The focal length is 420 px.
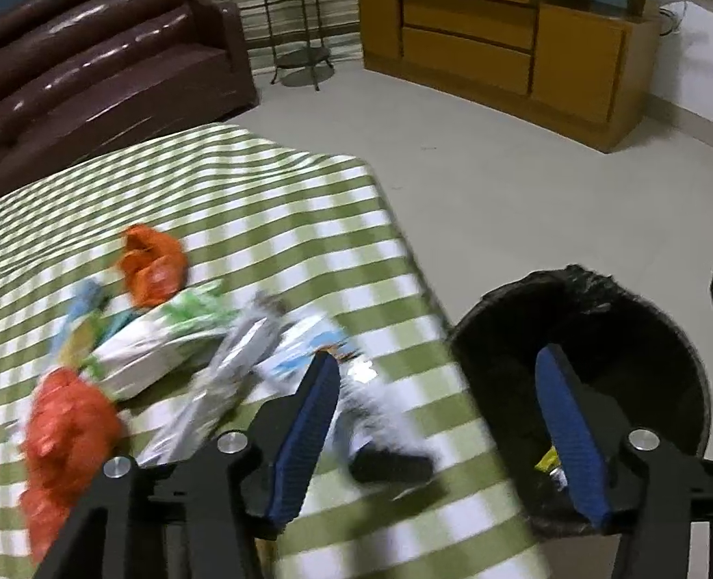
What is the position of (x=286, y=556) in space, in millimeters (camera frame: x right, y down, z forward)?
(-28, 91, 122)

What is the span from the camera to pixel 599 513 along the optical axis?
0.06 m

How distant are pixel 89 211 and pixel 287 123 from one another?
1.36 metres

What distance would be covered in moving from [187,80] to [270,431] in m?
1.77

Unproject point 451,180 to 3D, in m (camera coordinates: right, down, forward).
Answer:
(0.273, -0.317, 1.167)

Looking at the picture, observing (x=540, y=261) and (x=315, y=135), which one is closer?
(x=540, y=261)

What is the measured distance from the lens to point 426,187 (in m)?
1.16

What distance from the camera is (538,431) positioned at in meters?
0.32

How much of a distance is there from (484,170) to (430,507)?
1.19 m

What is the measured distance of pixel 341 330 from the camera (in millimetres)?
176

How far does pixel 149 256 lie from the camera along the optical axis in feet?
0.66

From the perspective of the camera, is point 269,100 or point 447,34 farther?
point 269,100

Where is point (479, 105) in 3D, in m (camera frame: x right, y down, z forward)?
(0.459, -0.712, 1.462)

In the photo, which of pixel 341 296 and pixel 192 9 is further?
pixel 192 9

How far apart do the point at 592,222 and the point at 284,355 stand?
3.437 ft

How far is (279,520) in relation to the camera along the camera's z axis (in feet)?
0.23

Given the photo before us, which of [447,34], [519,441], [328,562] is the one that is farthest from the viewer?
[447,34]

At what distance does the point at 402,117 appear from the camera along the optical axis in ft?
4.79

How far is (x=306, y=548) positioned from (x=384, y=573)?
27 millimetres

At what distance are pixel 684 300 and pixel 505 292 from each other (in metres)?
0.77

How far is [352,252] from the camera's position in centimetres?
21.3

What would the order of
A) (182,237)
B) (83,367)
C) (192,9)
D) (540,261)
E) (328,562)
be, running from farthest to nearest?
(192,9) > (540,261) > (182,237) > (83,367) > (328,562)

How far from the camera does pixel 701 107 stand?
107.3 centimetres
